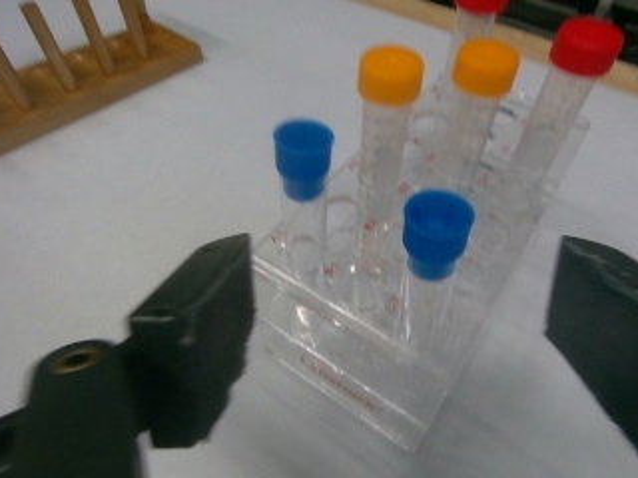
Operator: If the picture were rotated 90 degrees to the right, would the blue cap @ [304, 136] sit below or above the red cap @ [589, 38]?
Robot: above
Operator: If y counts upward from the bottom of the image, does max(y of the blue cap @ [304, 136], y of the red cap @ [589, 38]) equal the y of the blue cap @ [304, 136]?
Robot: no
Operator: A horizontal scan of the image sees the blue cap @ [304, 136] before the red cap @ [589, 38]. At which edge, left or right, does the scan finish?
Robot: right
